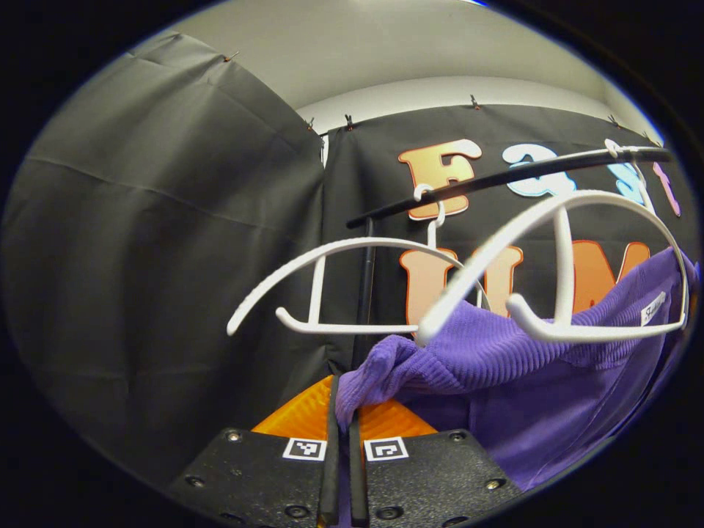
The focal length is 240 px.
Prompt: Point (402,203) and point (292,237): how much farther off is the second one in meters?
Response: 0.41

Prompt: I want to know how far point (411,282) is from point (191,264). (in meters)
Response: 0.56

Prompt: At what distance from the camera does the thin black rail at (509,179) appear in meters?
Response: 0.19

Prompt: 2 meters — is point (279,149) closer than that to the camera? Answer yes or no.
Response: yes

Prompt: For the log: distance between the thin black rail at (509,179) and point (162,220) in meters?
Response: 0.55

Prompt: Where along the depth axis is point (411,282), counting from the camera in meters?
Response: 0.65

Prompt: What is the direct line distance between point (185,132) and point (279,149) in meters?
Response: 0.37

